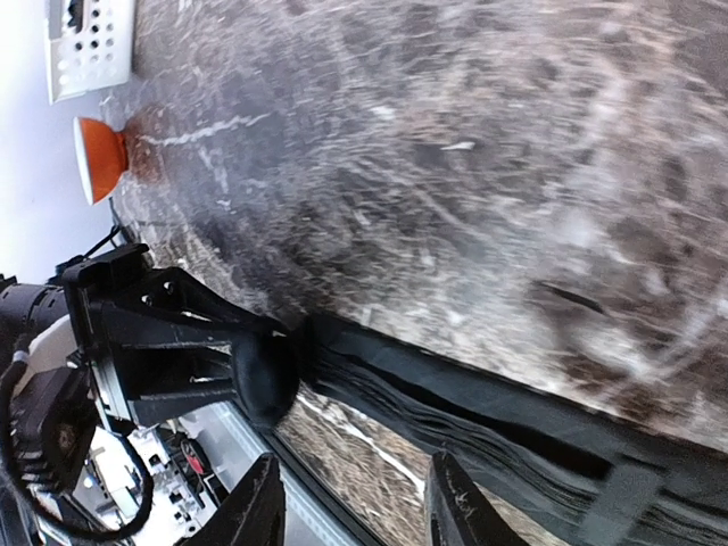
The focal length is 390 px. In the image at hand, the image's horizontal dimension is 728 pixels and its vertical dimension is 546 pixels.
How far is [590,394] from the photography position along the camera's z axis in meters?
0.09

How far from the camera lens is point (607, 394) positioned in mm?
90

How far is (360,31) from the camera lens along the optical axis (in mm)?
112

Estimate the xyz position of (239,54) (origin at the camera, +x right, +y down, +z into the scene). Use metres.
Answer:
(-0.057, -0.109, 0.167)

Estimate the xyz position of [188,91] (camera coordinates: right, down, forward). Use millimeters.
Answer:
(-110, -121, 224)

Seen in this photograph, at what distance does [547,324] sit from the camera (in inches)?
3.93

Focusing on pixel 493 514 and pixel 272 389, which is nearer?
pixel 493 514

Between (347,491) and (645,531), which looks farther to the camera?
(347,491)

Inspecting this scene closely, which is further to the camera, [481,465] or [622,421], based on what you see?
[481,465]

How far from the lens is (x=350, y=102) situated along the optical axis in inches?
5.00

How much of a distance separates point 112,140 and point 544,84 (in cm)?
48.2

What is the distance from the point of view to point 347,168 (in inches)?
5.50

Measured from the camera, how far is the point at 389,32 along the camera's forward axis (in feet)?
0.34

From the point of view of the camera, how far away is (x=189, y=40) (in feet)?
0.67

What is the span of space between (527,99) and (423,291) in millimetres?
72

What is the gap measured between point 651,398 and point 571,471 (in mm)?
35

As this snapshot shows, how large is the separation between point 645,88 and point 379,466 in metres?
0.20

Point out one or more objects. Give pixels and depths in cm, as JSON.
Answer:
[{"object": "flat strip", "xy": [512, 421], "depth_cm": 11.6}]
